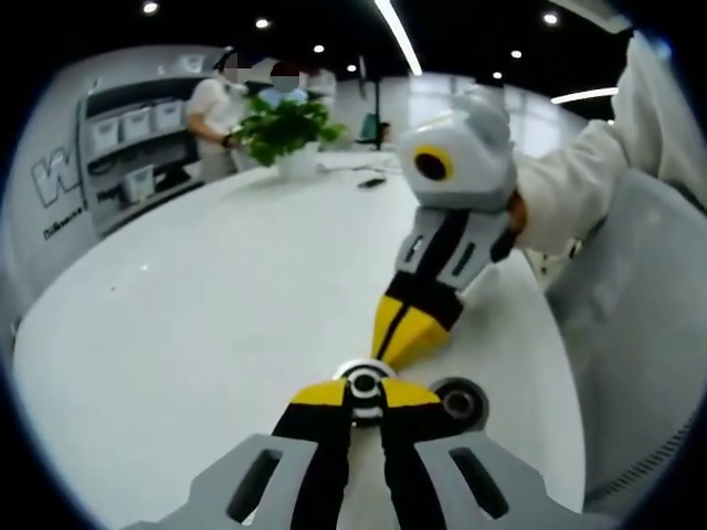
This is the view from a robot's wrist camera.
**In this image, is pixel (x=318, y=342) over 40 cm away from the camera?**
no

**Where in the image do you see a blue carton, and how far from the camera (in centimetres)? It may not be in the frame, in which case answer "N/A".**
N/A

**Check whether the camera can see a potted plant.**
yes

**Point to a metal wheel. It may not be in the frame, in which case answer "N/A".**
(x=366, y=379)

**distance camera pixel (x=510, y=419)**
10.8 cm

